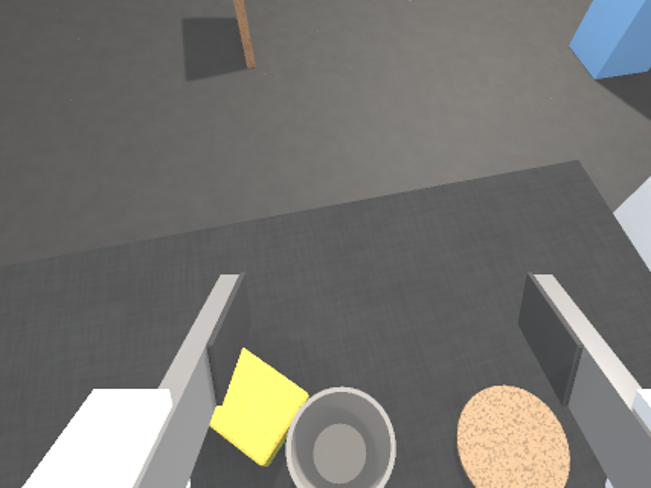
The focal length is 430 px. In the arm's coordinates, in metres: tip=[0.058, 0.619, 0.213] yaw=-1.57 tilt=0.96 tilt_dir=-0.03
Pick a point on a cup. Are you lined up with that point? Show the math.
Cup: at (340, 443)
Going straight down, the gripper lands at: (356, 403)
Offset right in the image ≈ -0.012 m
Offset up in the image ≈ -0.029 m
Image right, in the arm's axes = (cos(yaw), sin(yaw)) = (cos(-1.57), sin(-1.57)) = (0.001, -1.000)
Image up, in the arm's axes = (-sin(yaw), cos(yaw)) = (1.000, 0.001)
Move = offset right * image right + offset up * image up = -0.012 * (0.001, -1.000) + (-0.029) * (1.000, 0.001) = (-0.029, 0.012) m
Target = tip + move = (0.058, 0.619) + (-0.029, 0.012) = (0.029, 0.631) m
Length of the move = sqrt((-0.029)^2 + 0.012^2) = 0.031 m
Lined up (within 0.02 m)? 0.031 >= 0.02, so no
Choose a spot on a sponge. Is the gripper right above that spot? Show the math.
Sponge: at (258, 409)
Going straight down, the gripper lands at: (356, 403)
Offset right in the image ≈ -0.074 m
Offset up in the image ≈ -0.010 m
Image right, in the arm's axes = (cos(yaw), sin(yaw)) = (cos(-1.57), sin(-1.57)) = (0.001, -1.000)
Image up, in the arm's axes = (-sin(yaw), cos(yaw)) = (1.000, 0.001)
Move = offset right * image right + offset up * image up = -0.074 * (0.001, -1.000) + (-0.010) * (1.000, 0.001) = (-0.010, 0.074) m
Target = tip + move = (0.058, 0.619) + (-0.010, 0.074) = (0.048, 0.693) m
Length of the move = sqrt((-0.010)^2 + 0.074^2) = 0.075 m
Lined up (within 0.02 m)? 0.075 >= 0.02, so no
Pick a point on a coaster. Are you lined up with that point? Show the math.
Coaster: at (511, 443)
Going straight down, the gripper lands at: (356, 403)
Offset right in the image ≈ 0.123 m
Offset up in the image ≈ -0.029 m
Image right, in the arm's axes = (cos(yaw), sin(yaw)) = (cos(-1.57), sin(-1.57)) = (0.001, -1.000)
Image up, in the arm's axes = (-sin(yaw), cos(yaw)) = (1.000, 0.001)
Move = offset right * image right + offset up * image up = 0.123 * (0.001, -1.000) + (-0.029) * (1.000, 0.001) = (-0.029, -0.123) m
Target = tip + move = (0.058, 0.619) + (-0.029, -0.123) = (0.029, 0.496) m
Length of the move = sqrt((-0.029)^2 + (-0.123)^2) = 0.126 m
Lined up (within 0.02 m)? 0.126 >= 0.02, so no
